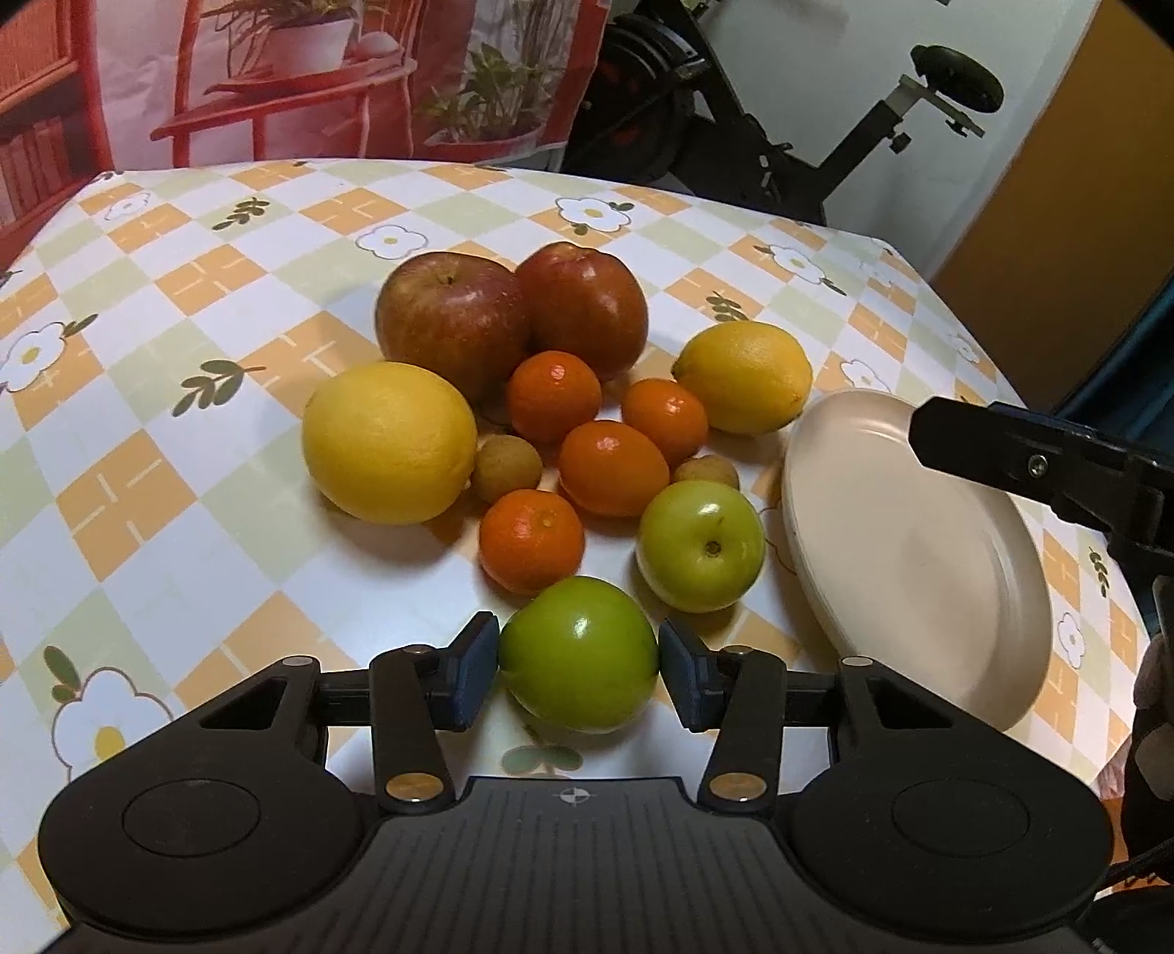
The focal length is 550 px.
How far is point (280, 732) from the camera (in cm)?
6.8
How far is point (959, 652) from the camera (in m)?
0.22
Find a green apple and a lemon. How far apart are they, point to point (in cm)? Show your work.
Green apple: pixel (698, 541), depth: about 17.9 cm
Lemon: pixel (389, 435), depth: about 16.2 cm
Difference in the image plane: about 10.4 cm
Depth difference = 17.9 - 16.2 = 1.7 cm
Distance = sqrt(difference in the image plane^2 + depth difference^2) = sqrt(10.4^2 + 1.7^2) = 10.5 cm
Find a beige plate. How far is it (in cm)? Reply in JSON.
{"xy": [919, 571], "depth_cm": 24.3}
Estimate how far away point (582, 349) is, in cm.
23.1
